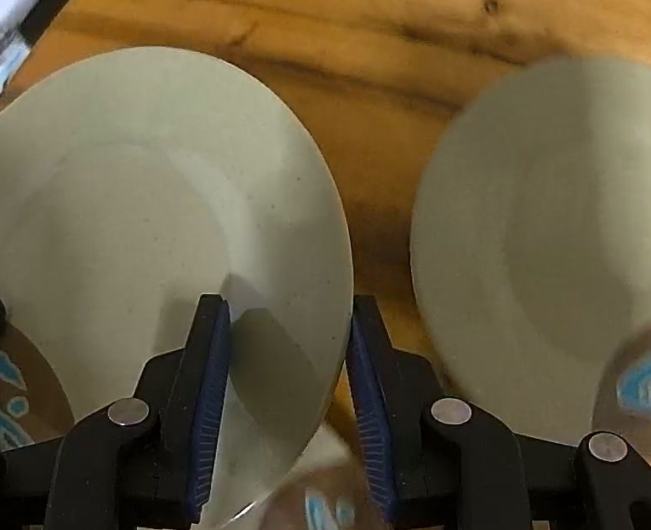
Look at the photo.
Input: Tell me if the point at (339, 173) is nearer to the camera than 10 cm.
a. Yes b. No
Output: b. No
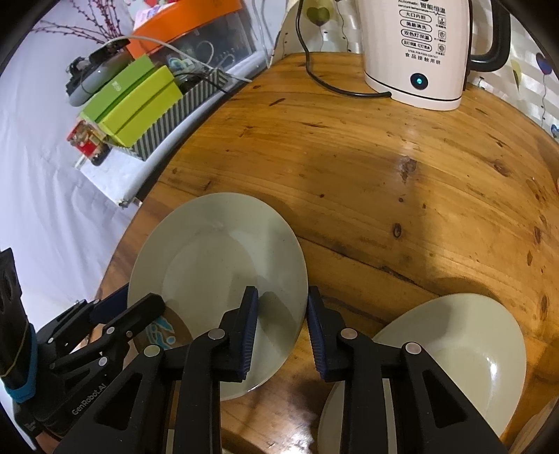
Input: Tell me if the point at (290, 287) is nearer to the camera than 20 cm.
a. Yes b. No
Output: a. Yes
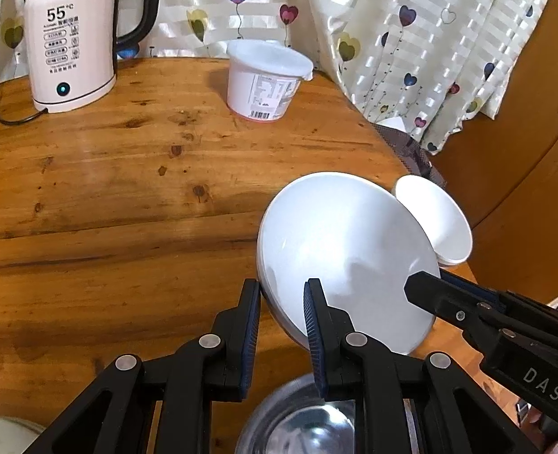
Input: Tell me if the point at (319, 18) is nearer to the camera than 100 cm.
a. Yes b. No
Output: a. Yes
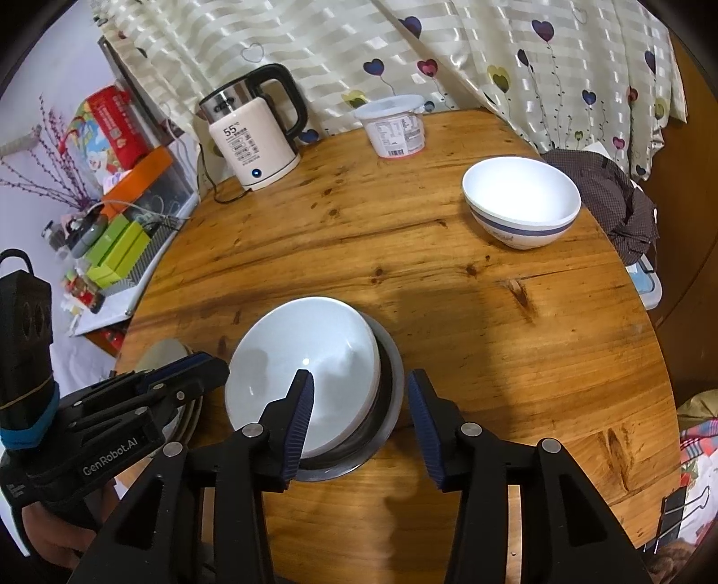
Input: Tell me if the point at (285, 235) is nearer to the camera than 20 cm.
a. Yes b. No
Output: b. No
